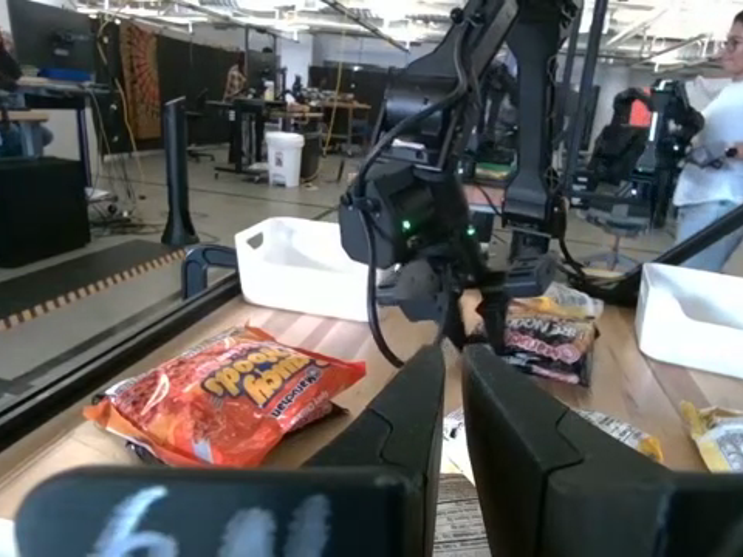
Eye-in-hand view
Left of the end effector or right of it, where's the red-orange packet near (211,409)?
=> Left
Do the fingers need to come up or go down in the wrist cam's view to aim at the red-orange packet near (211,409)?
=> Down
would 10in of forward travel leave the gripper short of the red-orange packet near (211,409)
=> No
